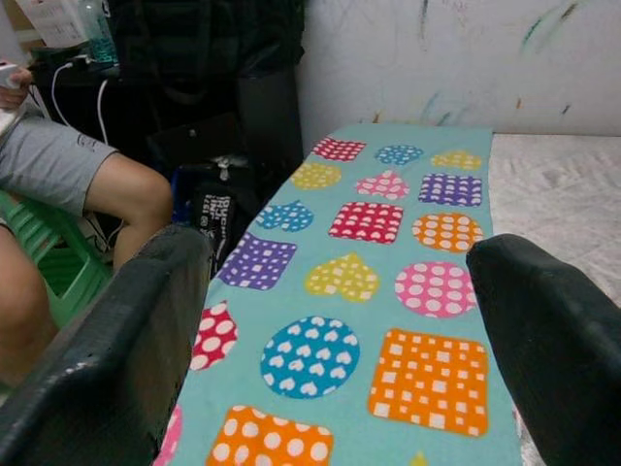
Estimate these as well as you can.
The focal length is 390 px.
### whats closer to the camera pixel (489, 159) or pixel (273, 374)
It's pixel (273, 374).

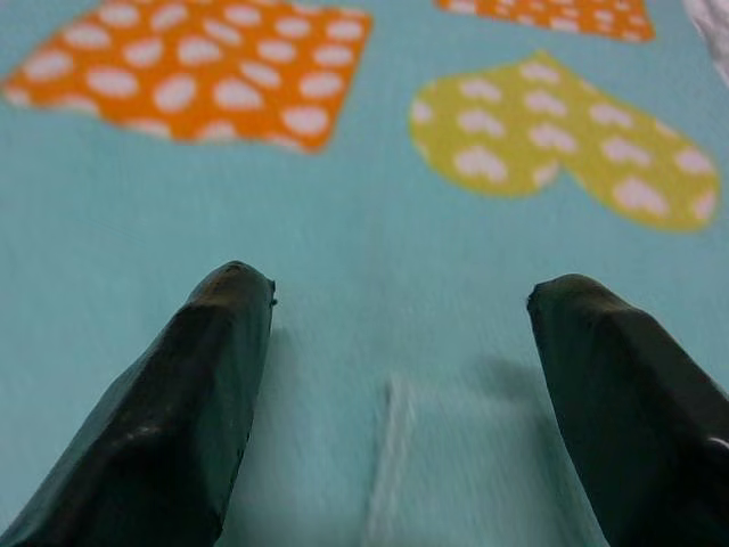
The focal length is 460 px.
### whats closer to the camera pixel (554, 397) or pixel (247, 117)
It's pixel (554, 397).

